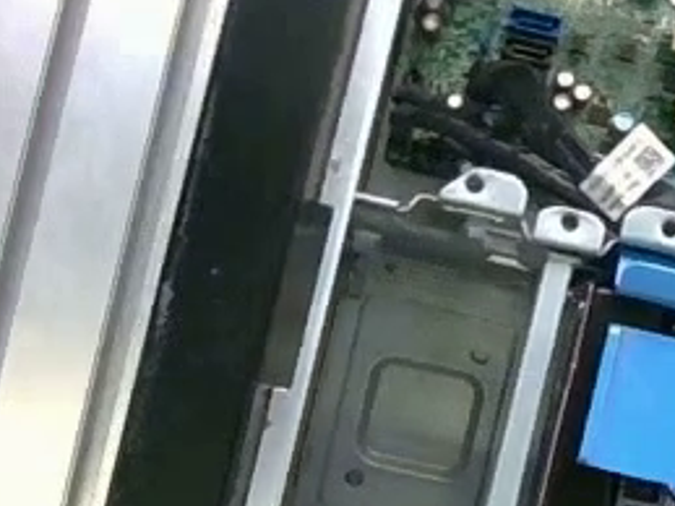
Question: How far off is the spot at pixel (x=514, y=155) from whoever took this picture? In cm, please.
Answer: 26.5 centimetres

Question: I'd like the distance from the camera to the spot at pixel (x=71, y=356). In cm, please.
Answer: 36.7 centimetres

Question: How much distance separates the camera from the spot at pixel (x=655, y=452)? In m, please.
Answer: 0.179 metres

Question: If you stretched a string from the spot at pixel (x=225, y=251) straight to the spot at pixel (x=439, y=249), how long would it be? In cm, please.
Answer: 15.9 centimetres

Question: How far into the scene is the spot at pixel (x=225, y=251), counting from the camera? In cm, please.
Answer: 17.6 centimetres

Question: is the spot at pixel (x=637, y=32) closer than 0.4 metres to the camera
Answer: yes

